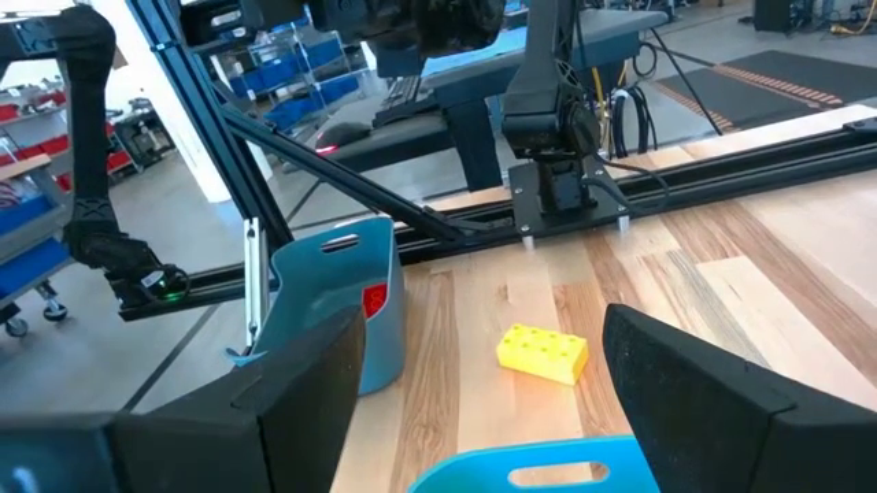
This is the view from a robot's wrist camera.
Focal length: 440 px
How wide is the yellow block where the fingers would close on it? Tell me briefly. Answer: roughly 1.4 inches
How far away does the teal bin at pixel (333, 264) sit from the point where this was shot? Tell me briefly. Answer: Close to 20.6 inches.
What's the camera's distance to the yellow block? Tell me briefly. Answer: That's 13.2 inches.
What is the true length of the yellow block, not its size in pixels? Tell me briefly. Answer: I'd say 2.7 inches.
